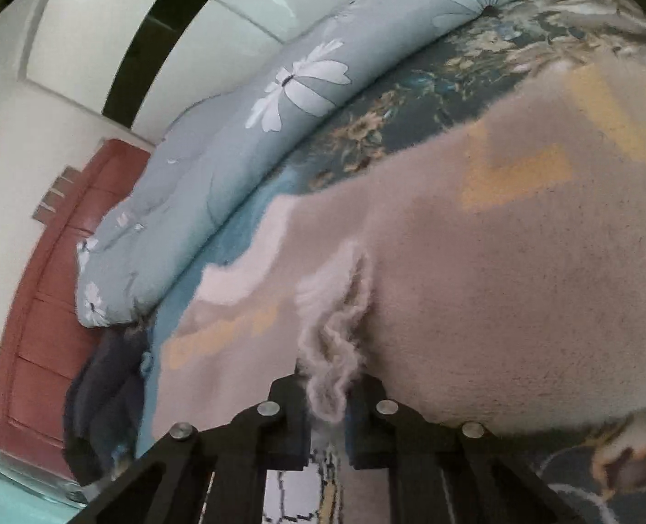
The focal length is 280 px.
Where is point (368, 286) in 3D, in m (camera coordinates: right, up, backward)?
(0.019, -0.010, -0.118)

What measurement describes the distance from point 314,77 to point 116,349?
0.670m

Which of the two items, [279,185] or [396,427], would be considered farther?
[279,185]

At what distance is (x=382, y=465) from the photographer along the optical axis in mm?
62

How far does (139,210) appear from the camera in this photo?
33.30 inches

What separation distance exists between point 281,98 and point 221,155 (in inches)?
6.31

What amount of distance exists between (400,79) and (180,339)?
35.3 cm

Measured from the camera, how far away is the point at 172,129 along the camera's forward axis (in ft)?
3.631

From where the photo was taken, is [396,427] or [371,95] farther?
[371,95]

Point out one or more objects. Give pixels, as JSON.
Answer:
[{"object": "red-brown wooden door", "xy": [49, 297]}]

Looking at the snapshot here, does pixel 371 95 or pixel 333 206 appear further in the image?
pixel 371 95

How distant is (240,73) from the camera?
1.236 metres

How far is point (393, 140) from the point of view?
200 mm

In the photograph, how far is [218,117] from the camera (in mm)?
977

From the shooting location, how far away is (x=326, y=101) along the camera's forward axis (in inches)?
11.02

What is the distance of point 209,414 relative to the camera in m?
0.169

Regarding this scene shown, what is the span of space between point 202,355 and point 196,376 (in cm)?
2.0

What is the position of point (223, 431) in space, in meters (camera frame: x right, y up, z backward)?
(-0.029, -0.048, -0.066)
